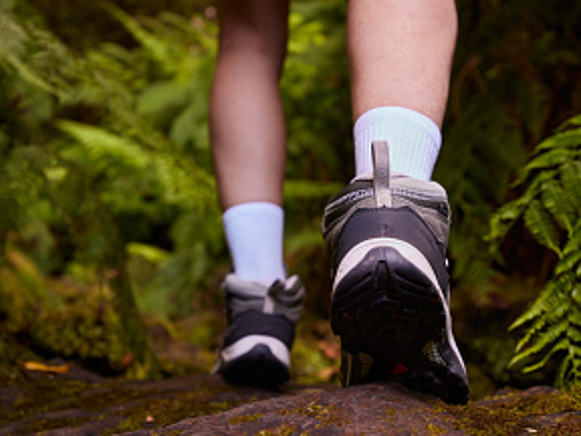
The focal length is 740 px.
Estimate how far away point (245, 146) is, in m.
0.921
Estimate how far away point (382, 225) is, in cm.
62.5
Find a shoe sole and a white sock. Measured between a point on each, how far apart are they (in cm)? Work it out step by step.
Shoe sole: at (394, 323), depth ~ 61.9 cm
White sock: at (400, 140), depth ~ 66.6 cm
Gap across the image ~ 16.3 cm
Depth gap = 66.6 - 61.9 = 4.7 cm
Total distance = sqrt(gap across the image**2 + depth gap**2) = sqrt(16.3**2 + 4.7**2) = 17.0 cm
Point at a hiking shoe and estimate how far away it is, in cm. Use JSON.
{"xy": [394, 283], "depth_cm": 58.9}
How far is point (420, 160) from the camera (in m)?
0.674
